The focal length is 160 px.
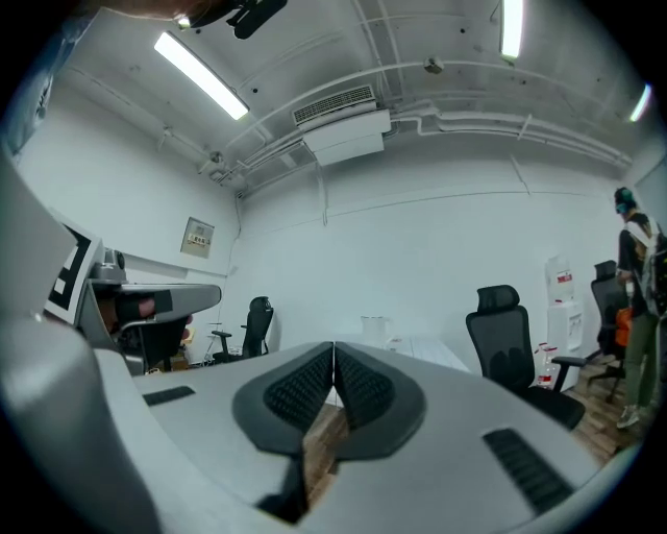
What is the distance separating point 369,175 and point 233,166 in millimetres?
2080

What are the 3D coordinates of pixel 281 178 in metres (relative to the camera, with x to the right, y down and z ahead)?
(-0.877, -1.420, 2.406)

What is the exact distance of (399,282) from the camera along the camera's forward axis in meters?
1.378

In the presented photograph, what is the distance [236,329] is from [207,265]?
1.025 metres

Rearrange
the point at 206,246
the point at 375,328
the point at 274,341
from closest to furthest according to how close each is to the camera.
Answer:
1. the point at 375,328
2. the point at 274,341
3. the point at 206,246

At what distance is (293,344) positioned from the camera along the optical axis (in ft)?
5.288

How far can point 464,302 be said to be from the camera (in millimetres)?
1106

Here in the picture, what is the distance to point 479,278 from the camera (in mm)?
1091

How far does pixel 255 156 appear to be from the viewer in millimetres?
1857

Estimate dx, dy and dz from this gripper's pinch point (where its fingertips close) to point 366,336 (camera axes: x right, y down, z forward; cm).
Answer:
(21.0, 40.7, 80.5)

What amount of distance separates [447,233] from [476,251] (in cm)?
32.9

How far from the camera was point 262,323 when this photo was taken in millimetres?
1494

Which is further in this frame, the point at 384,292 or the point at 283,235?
the point at 283,235

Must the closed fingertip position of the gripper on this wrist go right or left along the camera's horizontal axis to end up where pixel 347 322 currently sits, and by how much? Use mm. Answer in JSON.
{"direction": "right", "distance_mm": 142}

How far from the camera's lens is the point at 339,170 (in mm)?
2035

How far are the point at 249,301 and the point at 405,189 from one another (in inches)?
96.59

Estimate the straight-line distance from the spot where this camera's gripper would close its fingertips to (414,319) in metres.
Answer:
1.419

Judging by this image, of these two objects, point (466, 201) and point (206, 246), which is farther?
point (206, 246)

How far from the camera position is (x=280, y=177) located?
2.295 m

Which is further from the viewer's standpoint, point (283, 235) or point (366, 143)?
point (283, 235)

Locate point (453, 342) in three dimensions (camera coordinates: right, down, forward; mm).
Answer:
(1027, 685, 1060)

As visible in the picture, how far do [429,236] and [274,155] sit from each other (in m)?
2.226

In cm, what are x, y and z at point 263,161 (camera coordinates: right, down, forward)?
(-103.2, -148.5, 194.9)

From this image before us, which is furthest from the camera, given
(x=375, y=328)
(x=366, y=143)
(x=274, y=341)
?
(x=274, y=341)

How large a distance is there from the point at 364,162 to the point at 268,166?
1.515 m

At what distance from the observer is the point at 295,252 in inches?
75.17

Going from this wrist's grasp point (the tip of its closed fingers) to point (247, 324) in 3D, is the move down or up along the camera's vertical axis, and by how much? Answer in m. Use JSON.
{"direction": "down", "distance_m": 0.534}
